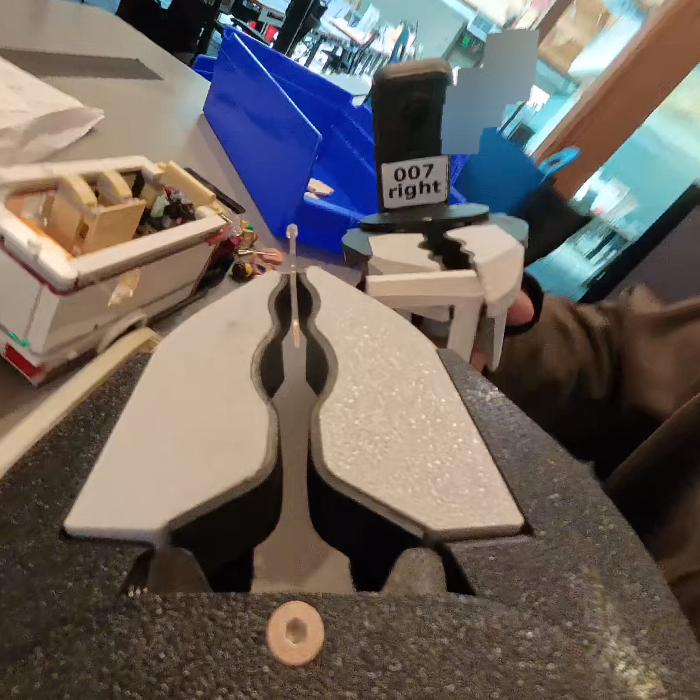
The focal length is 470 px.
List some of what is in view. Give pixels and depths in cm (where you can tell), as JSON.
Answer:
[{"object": "blue bin", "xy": [265, 125], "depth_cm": 43.9}, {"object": "thin clear rod", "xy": [292, 244]}, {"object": "white toy camper", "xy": [63, 235]}]

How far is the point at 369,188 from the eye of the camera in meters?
0.600

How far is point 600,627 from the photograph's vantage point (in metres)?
0.060

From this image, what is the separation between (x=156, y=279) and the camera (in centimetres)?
22.4

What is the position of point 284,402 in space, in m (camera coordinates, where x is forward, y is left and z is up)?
(0.287, 0.043, -0.030)

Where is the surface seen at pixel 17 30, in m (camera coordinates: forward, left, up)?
(0.422, 0.342, 0.329)

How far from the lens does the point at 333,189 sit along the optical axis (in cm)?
62.5

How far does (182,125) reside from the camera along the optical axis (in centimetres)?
49.1

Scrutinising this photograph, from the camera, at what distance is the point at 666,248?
2.585 ft

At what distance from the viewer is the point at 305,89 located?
605 mm

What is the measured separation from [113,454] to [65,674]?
0.031m

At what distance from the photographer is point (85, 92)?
415 mm
